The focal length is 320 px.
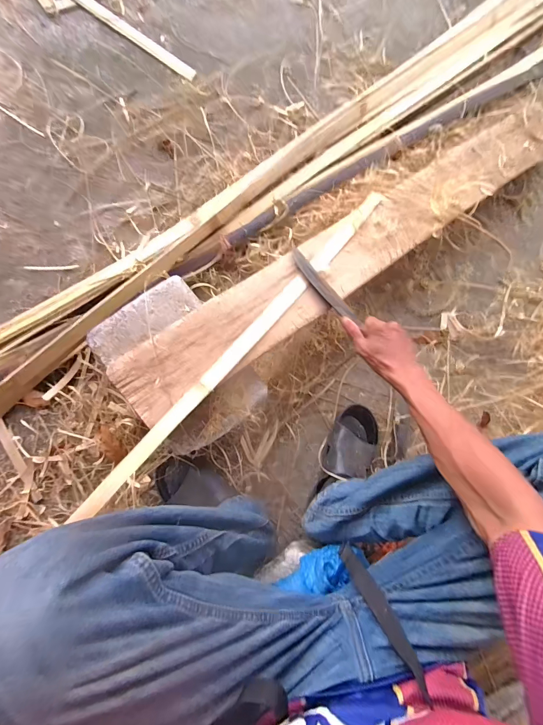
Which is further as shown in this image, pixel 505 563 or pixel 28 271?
pixel 28 271

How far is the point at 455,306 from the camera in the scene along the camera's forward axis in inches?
28.05

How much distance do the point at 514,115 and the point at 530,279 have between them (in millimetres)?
382

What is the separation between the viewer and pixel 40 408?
2.100 feet

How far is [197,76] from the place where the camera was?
73.8cm

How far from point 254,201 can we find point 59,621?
0.676 metres

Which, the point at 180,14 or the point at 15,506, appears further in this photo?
the point at 180,14

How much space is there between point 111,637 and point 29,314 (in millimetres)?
553

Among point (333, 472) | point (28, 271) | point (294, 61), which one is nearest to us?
point (333, 472)

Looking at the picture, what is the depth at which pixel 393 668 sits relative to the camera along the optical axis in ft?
1.115

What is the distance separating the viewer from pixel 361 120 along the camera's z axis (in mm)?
722

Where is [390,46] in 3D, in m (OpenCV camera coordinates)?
(0.291, -0.760, 0.774)

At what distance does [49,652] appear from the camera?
0.198 metres

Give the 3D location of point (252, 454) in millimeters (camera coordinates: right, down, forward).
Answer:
(-34, 179, 622)

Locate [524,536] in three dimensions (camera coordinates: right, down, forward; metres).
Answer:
(0.224, 0.153, 0.268)

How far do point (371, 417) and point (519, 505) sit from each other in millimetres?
366

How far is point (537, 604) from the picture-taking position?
222mm

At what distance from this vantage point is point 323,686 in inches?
13.48

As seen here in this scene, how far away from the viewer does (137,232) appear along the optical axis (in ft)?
2.299

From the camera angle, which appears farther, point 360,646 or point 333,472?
point 333,472

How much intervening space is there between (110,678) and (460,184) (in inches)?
32.67

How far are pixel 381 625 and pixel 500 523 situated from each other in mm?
194

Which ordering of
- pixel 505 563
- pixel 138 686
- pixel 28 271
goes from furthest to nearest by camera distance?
pixel 28 271, pixel 505 563, pixel 138 686
